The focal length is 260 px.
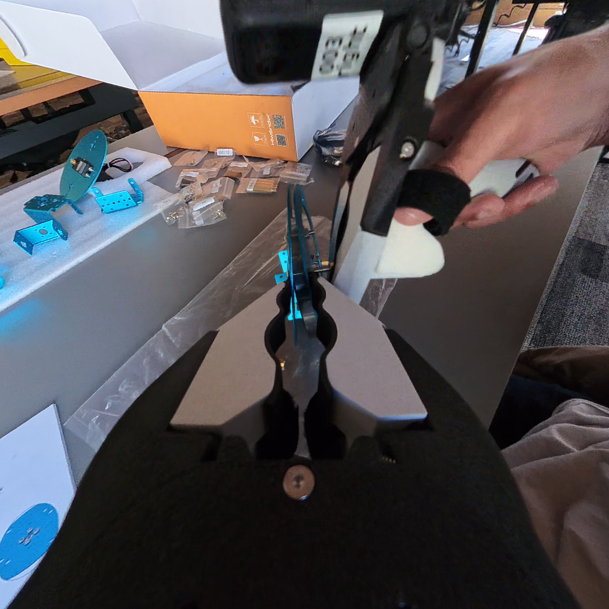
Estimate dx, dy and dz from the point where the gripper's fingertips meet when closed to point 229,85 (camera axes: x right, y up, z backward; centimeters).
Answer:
(-13.6, 38.4, -31.3)

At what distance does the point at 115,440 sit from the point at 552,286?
60.30 inches

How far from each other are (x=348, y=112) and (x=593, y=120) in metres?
0.495

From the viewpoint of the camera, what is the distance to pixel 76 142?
5.469 feet

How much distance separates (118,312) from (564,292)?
1526 millimetres

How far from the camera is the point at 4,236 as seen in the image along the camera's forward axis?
0.353m

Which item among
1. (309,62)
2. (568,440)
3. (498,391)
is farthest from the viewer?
(568,440)

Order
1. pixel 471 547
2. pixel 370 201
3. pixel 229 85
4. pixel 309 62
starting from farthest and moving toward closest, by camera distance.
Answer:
1. pixel 229 85
2. pixel 309 62
3. pixel 370 201
4. pixel 471 547

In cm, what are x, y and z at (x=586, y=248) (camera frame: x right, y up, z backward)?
(133.9, 26.4, -121.1)

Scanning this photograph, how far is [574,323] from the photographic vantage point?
3.271 ft

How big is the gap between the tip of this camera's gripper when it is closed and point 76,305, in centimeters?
27.4

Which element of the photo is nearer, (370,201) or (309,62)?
(370,201)

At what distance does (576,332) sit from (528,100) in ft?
4.213

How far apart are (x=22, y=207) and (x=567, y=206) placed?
0.755 meters

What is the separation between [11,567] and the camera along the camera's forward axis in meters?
0.155

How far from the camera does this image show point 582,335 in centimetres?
96.7

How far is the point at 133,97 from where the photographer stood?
1017 millimetres

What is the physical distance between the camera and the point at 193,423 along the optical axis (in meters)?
0.064

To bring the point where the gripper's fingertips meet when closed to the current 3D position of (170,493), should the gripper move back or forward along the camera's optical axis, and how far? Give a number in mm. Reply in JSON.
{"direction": "back", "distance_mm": 105}

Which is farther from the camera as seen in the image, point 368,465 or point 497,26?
point 497,26

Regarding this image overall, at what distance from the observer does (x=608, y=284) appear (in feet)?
3.574

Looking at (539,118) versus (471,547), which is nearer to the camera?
(471,547)

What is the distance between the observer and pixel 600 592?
0.605ft

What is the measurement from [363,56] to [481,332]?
21.7 cm

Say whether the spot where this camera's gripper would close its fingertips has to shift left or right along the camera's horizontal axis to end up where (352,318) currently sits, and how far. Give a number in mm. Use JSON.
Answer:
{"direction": "right", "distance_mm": 19}

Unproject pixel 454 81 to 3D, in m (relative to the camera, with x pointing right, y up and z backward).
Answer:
(1.544, 2.294, -2.626)

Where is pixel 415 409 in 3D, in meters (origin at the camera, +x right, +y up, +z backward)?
(0.029, -0.028, -0.067)
